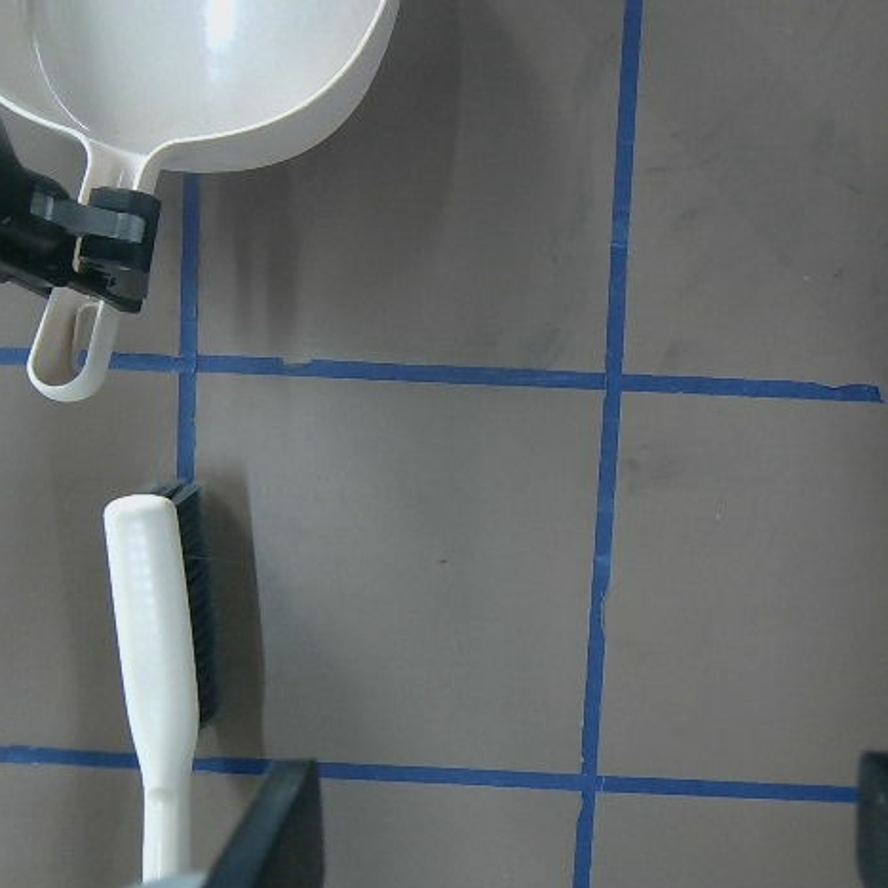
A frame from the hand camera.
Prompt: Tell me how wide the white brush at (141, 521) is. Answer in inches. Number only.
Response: 1.4

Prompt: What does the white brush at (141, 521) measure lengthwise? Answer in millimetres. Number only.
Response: 204

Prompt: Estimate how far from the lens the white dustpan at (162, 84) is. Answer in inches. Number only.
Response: 19.0

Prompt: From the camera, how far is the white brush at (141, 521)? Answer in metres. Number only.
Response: 0.455

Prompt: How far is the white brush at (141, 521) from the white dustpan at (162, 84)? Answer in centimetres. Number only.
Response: 24.1

